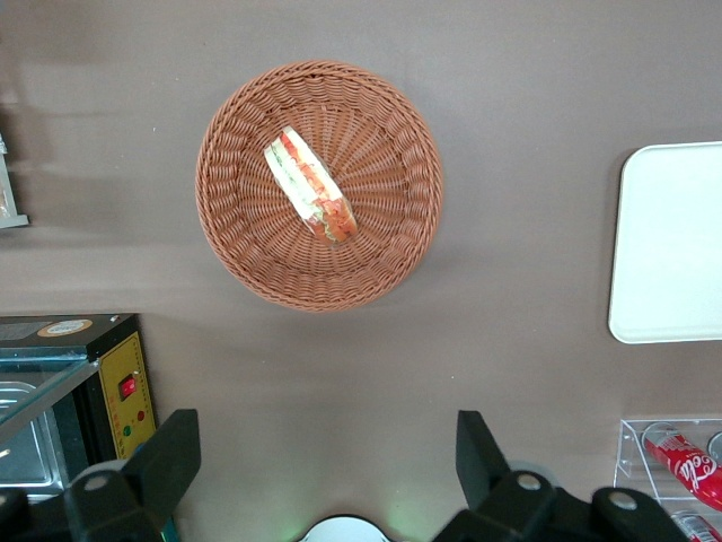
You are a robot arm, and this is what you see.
camera depth of the wicker basket @ 384,169: 55.0 cm
width of the wicker basket @ 384,169: 29.0 cm
